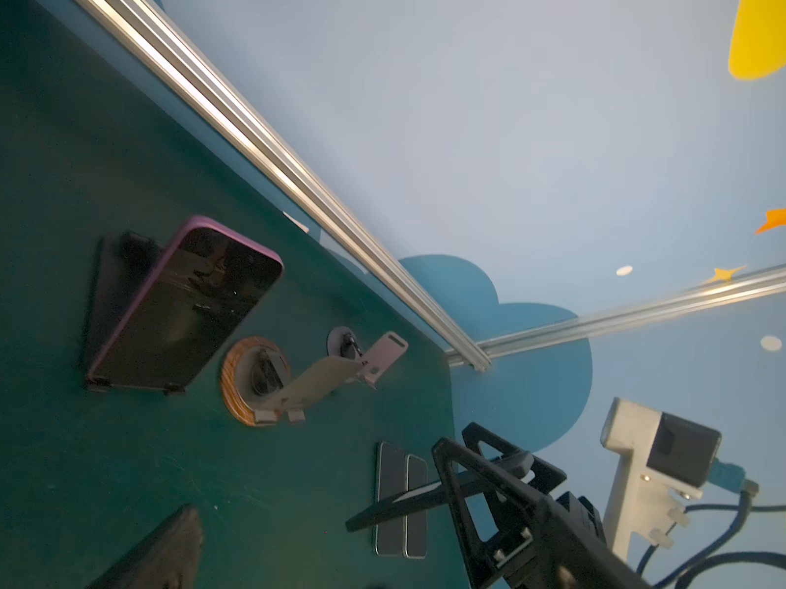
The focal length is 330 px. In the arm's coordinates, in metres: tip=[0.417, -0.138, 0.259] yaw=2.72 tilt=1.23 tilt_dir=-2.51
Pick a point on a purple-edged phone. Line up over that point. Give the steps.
Purple-edged phone: pixel (211, 275)
Going straight down, the gripper lands at: (63, 521)
Offset right in the picture ≈ -0.003 m
Offset up in the picture ≈ 0.127 m
Picture right, in the arm's axes = (cos(yaw), sin(yaw)) = (cos(2.72), sin(2.72)) = (-0.912, 0.409)
Picture up, in the arm's axes = (-sin(yaw), cos(yaw)) = (-0.409, -0.912)
Move = offset right × picture right + offset up × picture up = -0.003 × (-0.912, 0.409) + 0.127 × (-0.409, -0.912) = (-0.049, -0.117) m
Target = tip + move = (0.417, -0.138) + (-0.049, -0.117) = (0.368, -0.255) m
Length of the move = √((-0.049)² + (-0.117)²) = 0.127 m
Lined up to begin with (within 0.02 m)? 0.127 ≥ 0.02, so no
